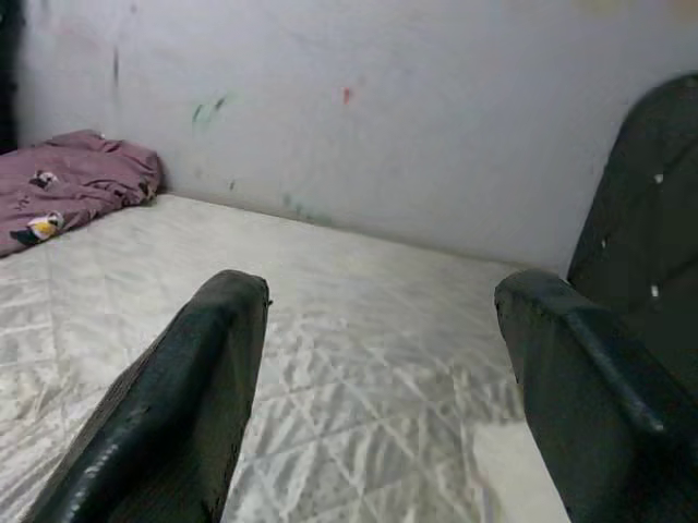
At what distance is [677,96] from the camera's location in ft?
2.86

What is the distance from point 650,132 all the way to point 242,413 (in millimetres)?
1070

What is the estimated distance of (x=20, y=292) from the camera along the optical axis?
0.79 metres

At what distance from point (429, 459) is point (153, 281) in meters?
0.62

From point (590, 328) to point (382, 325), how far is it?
78.9 cm

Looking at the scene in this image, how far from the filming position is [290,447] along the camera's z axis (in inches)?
21.98

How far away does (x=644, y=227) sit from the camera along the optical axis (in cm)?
85.2

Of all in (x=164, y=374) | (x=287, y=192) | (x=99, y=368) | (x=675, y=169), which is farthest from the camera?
(x=287, y=192)

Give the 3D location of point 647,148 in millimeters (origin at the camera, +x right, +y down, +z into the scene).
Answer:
(604, -218, 896)

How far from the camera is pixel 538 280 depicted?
3.64 inches

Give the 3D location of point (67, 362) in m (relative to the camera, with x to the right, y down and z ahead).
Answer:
(-0.412, 0.155, 0.644)

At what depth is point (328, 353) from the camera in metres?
0.75

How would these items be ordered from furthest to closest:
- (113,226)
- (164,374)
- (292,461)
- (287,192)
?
(287,192) → (113,226) → (292,461) → (164,374)

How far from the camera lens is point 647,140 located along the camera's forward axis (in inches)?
35.55

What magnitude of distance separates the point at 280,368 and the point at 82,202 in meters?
0.79

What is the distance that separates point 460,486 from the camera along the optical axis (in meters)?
0.54

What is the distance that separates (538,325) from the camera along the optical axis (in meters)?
0.08

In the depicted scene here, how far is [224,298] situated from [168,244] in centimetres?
105.4

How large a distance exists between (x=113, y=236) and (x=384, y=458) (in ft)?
2.73

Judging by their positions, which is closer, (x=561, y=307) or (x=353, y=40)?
(x=561, y=307)

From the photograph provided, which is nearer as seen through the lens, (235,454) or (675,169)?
(235,454)

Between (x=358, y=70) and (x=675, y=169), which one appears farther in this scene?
(x=358, y=70)

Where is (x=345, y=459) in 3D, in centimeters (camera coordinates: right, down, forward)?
(-0.5, 25.5, 55.5)
